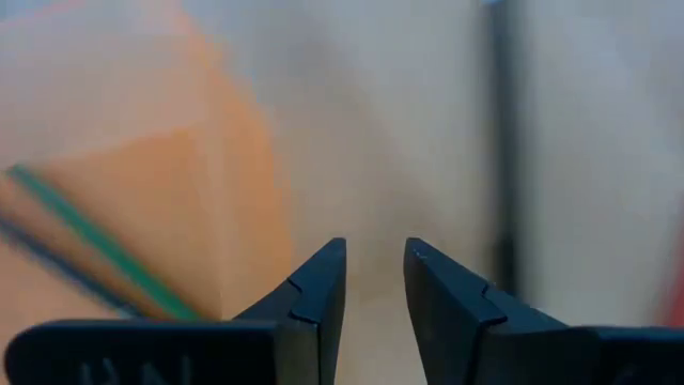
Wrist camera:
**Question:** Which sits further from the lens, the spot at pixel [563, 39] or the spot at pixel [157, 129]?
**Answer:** spot at pixel [157, 129]

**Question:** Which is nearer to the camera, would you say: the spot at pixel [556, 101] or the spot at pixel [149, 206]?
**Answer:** spot at pixel [556, 101]

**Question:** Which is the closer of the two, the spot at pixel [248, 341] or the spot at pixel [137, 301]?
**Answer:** spot at pixel [248, 341]

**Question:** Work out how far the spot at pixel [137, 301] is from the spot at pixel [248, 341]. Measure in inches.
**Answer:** 5.8

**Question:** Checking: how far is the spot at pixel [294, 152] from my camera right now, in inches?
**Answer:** 5.6

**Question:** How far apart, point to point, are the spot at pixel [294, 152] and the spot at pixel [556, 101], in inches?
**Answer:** 4.0

